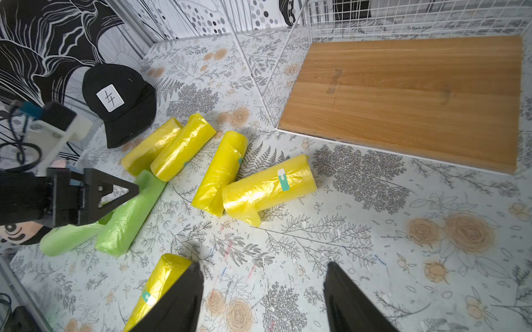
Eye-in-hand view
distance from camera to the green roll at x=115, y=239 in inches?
Around 12.7 in

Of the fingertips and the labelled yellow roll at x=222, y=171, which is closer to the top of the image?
The labelled yellow roll at x=222, y=171

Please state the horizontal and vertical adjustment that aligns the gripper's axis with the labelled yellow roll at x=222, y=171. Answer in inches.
2.6 in left, 2.0 in down

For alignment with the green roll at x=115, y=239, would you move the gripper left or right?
Left

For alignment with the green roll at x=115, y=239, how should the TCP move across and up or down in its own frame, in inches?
10.2 in left, 6.4 in down

